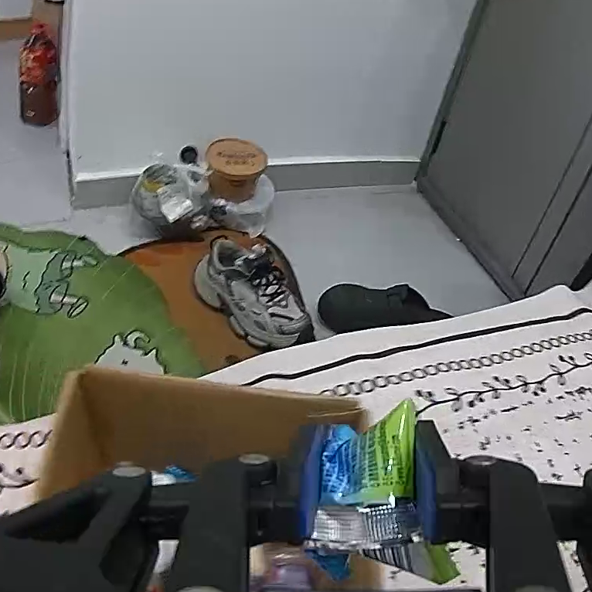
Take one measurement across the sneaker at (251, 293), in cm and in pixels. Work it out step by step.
Real span: about 12.5 cm
Edge pixels: (229, 316), (278, 267)
Apparent span = sqrt((278 - 229)^2 + (316 - 267)^2) = 69 px
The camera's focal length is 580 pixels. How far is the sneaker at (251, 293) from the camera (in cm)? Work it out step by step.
Depth = focal length * real span / apparent span = 580 * 12.5 / 69 = 105.1 cm
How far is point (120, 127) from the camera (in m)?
1.152
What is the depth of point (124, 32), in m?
1.014
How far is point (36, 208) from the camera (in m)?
1.150
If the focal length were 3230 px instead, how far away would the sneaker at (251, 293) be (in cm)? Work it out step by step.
Depth = focal length * real span / apparent span = 3230 * 12.5 / 69 = 585.1 cm
